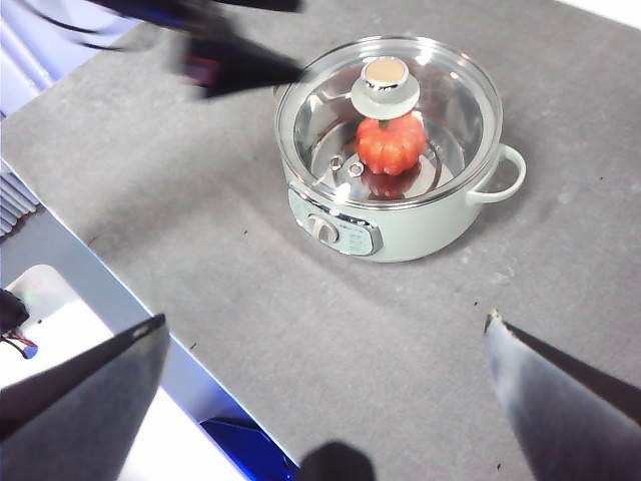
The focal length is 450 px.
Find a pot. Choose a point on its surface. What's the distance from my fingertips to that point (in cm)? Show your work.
Where the fingertips would meet: at (328, 326), depth ≈ 13.4 cm
Pot: at (411, 230), depth ≈ 46.3 cm
Forward = object depth - fingertip depth = 46.3 - 13.4 = 32.9 cm
Right of the fingertips ≈ 8.5 cm
Down from the fingertips ≈ -3.4 cm
Total distance = √(forward² + right² + down²) = √(32.9² + 8.5² + (-3.4)²) = 34.1 cm
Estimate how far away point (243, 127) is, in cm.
68.5
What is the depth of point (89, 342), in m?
0.533
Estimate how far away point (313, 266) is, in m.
0.560
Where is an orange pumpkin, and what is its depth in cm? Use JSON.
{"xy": [393, 145], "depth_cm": 50.3}
